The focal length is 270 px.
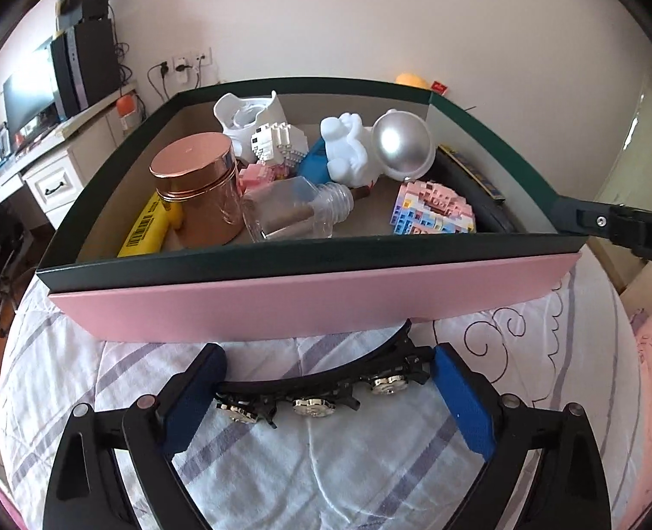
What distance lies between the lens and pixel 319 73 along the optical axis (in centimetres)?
92.9

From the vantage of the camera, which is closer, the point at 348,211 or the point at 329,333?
the point at 329,333

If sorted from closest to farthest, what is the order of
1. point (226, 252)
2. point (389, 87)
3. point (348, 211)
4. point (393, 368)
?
point (226, 252) < point (393, 368) < point (348, 211) < point (389, 87)

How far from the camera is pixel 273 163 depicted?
16.5cm

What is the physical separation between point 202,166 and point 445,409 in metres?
0.155

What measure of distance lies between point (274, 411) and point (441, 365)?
2.77 inches

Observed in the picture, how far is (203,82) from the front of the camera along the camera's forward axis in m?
0.850

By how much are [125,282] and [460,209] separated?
17.5 centimetres

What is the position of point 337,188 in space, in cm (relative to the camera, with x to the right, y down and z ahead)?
(0.6, -4.4, 14.6)

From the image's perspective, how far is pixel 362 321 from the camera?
11.3 cm

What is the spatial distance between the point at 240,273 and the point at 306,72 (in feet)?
3.874

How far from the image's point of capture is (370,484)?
7.6cm

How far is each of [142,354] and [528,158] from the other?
84.27 inches

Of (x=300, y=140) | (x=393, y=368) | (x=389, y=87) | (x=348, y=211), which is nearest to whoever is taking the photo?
(x=393, y=368)

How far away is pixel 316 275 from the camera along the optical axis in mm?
86

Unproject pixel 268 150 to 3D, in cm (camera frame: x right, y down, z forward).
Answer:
(-3.8, -7.6, 16.1)

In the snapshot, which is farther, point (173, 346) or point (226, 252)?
point (173, 346)

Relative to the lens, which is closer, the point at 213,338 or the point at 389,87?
the point at 213,338

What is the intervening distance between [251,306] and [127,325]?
0.064 meters

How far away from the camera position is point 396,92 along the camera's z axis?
241 mm

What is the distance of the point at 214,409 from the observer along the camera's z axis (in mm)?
91

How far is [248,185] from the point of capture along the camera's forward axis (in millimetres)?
158

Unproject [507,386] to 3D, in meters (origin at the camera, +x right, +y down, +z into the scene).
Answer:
(0.092, 0.061, 0.101)
